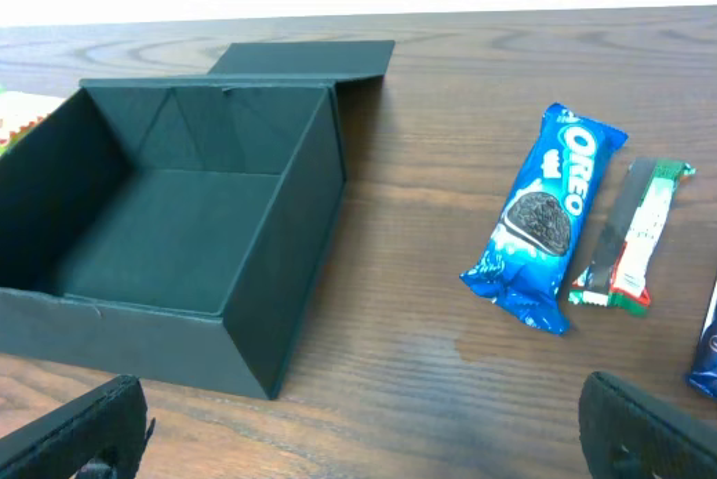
Input: If this photo were printed across a two-page spread, which page would the blue Oreo packet at pixel (517, 274) be on, right or left?
Output: right
Input: To tow the blue Oreo packet at pixel (517, 274) toward the nearer side edge of the picture, do you pull it left?
Output: no
Input: Would taping a card over the right half of the image leave the box at pixel (122, 254) mostly uncovered?
Output: yes
Input: To move the box at pixel (122, 254) toward the frame edge it is already nearest, should the wrist yaw right or left?
Output: right
